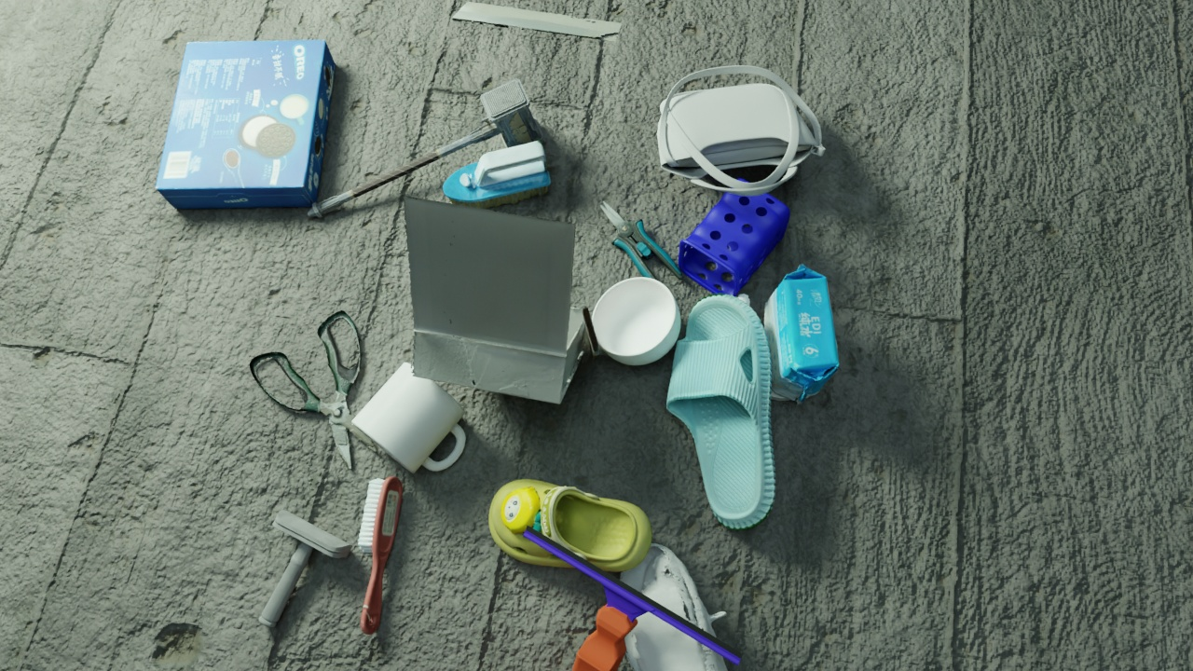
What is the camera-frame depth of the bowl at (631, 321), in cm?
101.6
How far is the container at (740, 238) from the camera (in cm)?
104.1
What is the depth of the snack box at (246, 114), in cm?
114.8
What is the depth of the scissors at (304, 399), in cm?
102.9
